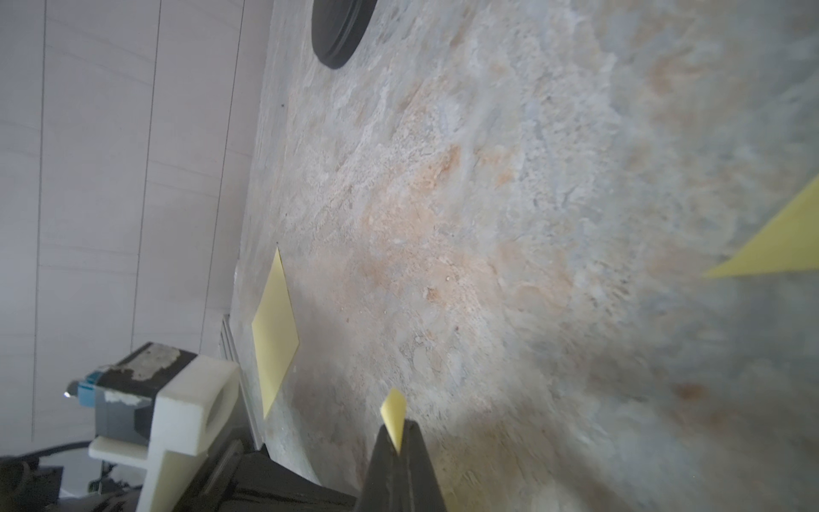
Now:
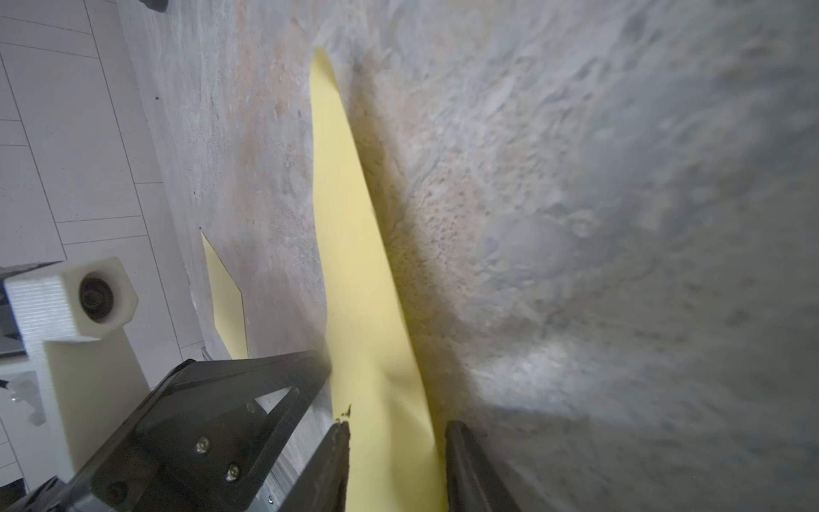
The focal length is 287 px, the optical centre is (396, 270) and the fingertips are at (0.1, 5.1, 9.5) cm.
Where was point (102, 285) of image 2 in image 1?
[219, 400]
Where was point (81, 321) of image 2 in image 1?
[201, 441]
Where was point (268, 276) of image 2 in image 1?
[341, 374]
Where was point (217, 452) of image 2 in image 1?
out of view
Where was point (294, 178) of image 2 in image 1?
[420, 358]
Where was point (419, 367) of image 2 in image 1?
out of view
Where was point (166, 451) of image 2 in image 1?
out of view
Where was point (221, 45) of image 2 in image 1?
[386, 170]
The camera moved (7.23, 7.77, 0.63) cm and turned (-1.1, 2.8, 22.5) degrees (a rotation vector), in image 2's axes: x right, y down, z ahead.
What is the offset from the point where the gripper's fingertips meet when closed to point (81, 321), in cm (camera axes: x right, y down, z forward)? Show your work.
In image 1: (201, 441)
Lens distortion: small
With the camera's turn undone = (201, 441) rotated by (1.1, -2.8, -22.5) degrees = (265, 503)
Parallax in x = 265 - 81 = 184 px
Pixels from centre = 265 - 396 = -131 px
Depth = (focal length * move right - pixels from centre * move ahead) / parallax = (287 * 7.23 - (-131) * 0.63) / 184 = (2075.01 - (-82.53)) / 184 = 2157.54 / 184 = 11.7 cm
Right of the camera ~ -12.9 cm
Down from the camera ~ 1.9 cm
From the fingertips = (right, down, depth) - fingertips = (-12.9, 1.9, 11.7) - (0.1, 5.1, 9.5) = (-13.0, -3.2, 2.2) cm
Between the fingers? no
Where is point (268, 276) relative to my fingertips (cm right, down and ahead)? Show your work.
In image 1: (341, 374)
Lens distortion: small
With the camera's turn undone = (341, 374) rotated by (1.1, -2.8, -22.5) degrees = (370, 384)
Parallax in y = 384 - 276 = 108 px
Pixels from centre = 384 - 270 = 114 px
Depth = (focal length * move down - pixels from centre * move ahead) / parallax = (287 * 7.77 - 114 * 0.63) / 108 = (2229.99 - 71.82) / 108 = 2158.17 / 108 = 20.0 cm
Right of the camera = (x - centre x) * depth / focal length = (268 - 396) * 20.0 / 287 = -8.9 cm
Down from the camera = (y - centre y) * depth / focal length = (276 - 270) * 20.0 / 287 = 0.4 cm
From the fingertips = (right, down, depth) - fingertips = (-8.9, 0.4, 20.0) - (0.1, 5.1, 9.5) = (-9.0, -4.7, 10.5) cm
Between the fingers? no
